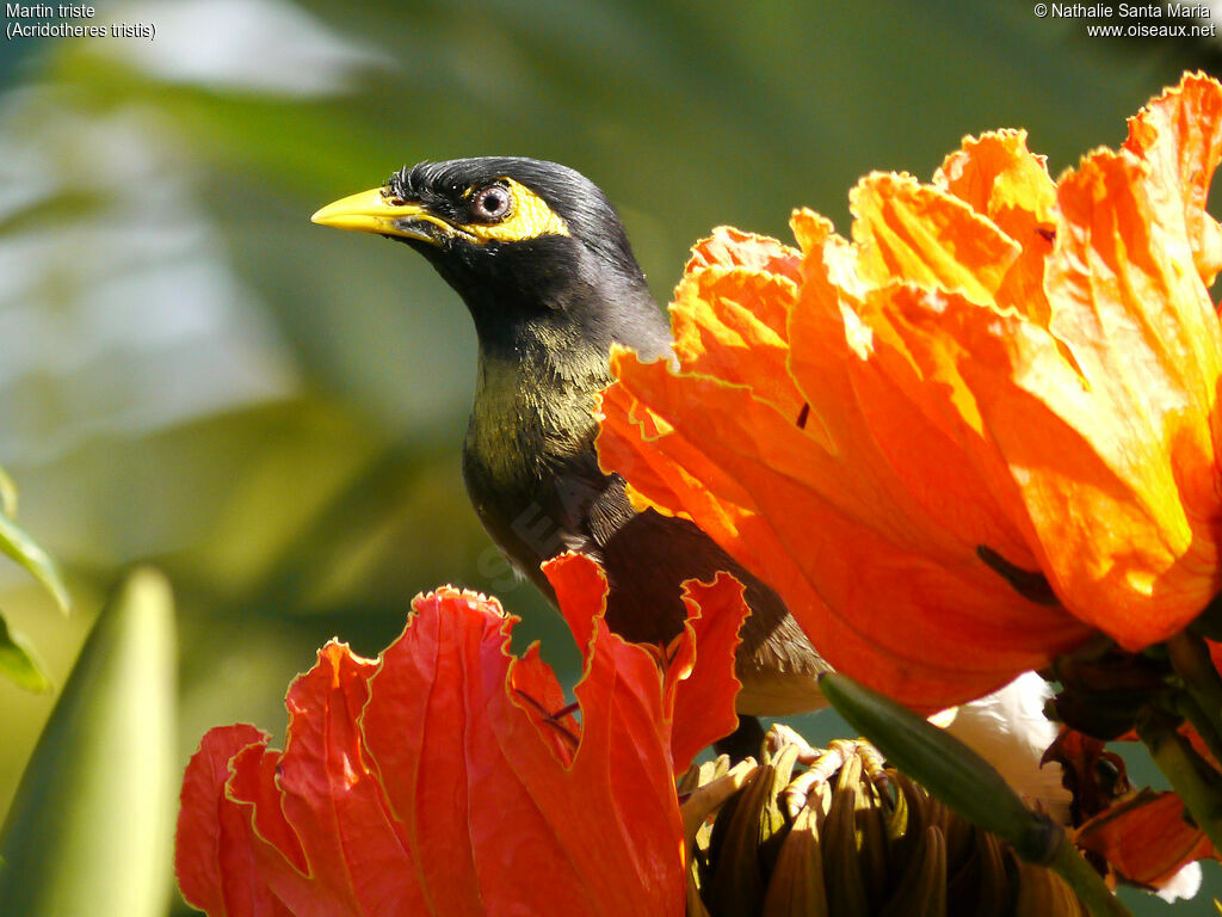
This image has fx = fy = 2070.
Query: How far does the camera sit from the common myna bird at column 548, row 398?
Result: 37.9 cm
